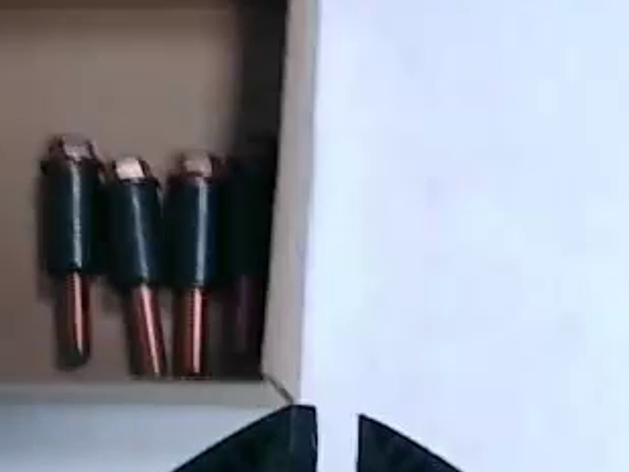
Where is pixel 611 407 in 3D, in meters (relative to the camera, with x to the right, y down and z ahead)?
(0.094, 0.054, 0.283)

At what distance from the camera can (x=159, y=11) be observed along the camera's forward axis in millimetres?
345

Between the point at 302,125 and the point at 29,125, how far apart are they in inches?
4.34

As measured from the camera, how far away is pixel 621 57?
0.319 meters

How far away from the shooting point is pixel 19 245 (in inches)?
12.71

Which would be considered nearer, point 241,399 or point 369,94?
point 241,399

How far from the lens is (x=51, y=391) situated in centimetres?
26.6

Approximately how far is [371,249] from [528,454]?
0.280ft

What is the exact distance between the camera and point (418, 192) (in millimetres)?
314

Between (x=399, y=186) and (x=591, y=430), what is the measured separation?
0.339 feet

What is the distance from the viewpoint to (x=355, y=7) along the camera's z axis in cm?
33.9

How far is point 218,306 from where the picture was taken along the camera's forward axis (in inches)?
11.95

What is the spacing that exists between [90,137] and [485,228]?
0.142 meters

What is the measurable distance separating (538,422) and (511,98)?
0.370ft

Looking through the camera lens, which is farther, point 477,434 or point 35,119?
point 35,119

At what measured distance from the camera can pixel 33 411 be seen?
30.6cm

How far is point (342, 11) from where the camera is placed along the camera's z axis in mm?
339

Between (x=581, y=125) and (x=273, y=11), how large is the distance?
0.117 meters

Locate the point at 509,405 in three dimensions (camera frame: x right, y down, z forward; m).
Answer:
(0.063, 0.054, 0.288)

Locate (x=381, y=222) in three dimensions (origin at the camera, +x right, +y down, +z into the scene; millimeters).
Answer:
(23, -5, 312)
